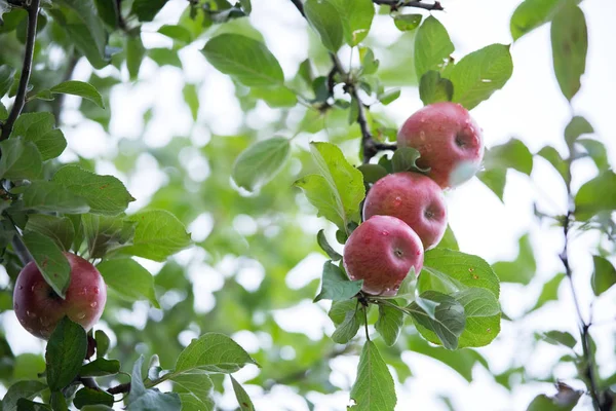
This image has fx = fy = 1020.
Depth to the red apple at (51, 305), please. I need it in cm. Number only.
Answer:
75.4
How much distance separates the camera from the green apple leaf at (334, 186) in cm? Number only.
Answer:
75.3
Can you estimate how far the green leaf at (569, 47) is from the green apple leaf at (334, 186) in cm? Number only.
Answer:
19.8
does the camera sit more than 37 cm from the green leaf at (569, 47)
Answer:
yep
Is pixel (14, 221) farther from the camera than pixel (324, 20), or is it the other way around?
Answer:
pixel (324, 20)
